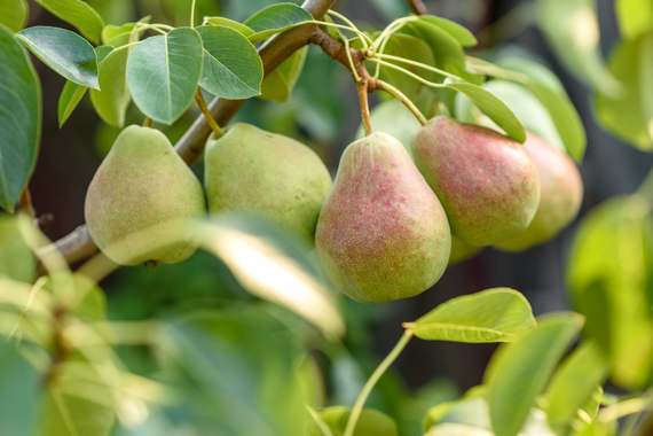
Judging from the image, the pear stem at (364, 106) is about 3.1 centimeters long.
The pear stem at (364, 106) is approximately 0.5 centimeters in width.
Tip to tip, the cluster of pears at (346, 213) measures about 27.9 centimeters.
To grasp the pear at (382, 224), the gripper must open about 7.0 centimeters.
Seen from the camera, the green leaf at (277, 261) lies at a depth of 28.3 centimeters.
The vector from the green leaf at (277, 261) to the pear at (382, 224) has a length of 10.4 centimeters.
